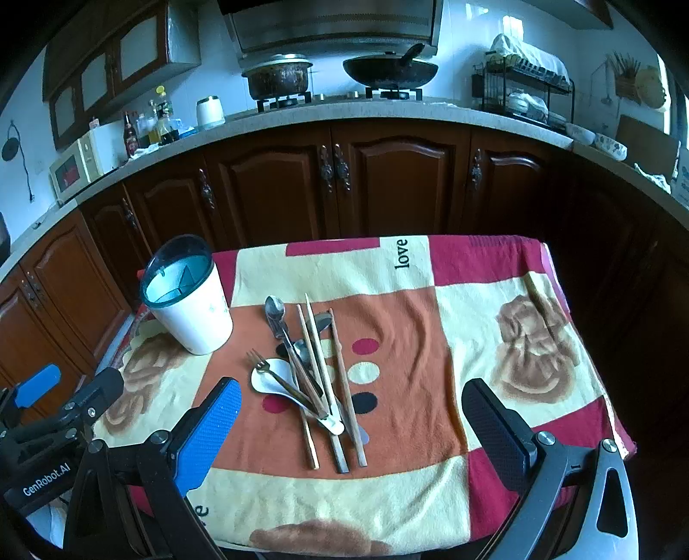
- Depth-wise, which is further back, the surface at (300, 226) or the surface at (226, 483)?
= surface at (300, 226)
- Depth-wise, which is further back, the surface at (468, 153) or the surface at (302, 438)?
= surface at (468, 153)
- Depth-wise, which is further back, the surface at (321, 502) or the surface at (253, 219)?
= surface at (253, 219)
